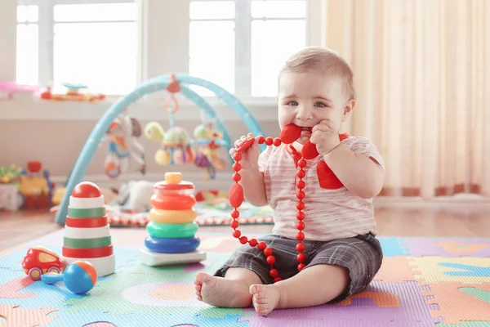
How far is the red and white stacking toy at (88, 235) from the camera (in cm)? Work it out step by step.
Edges: (83, 181), (99, 276)
True size ≈ 20.5 cm
Apparent size = sqrt((99 - 83)^2 + (276 - 181)^2) = 96 px
Focal length ≈ 600 px
Distance from the camera = focal length * true size / apparent size = 600 * 20.5 / 96 = 128.1 cm
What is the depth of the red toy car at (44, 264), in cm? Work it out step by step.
Edges: (21, 263), (63, 263)
True size ≈ 8.7 cm
Apparent size = 63 - 21 = 42 px
Distance from the camera = focal length * true size / apparent size = 600 * 8.7 / 42 = 124.3 cm
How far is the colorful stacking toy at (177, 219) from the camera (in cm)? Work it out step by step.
Edges: (172, 172), (172, 264)
True size ≈ 21.9 cm
Apparent size = 264 - 172 = 92 px
Distance from the camera = focal length * true size / apparent size = 600 * 21.9 / 92 = 142.8 cm
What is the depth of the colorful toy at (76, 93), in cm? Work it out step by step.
Edges: (40, 94), (105, 96)
True size ≈ 29.9 cm
Apparent size = sqrt((105 - 40)^2 + (96 - 94)^2) = 65 px
Distance from the camera = focal length * true size / apparent size = 600 * 29.9 / 65 = 276.0 cm
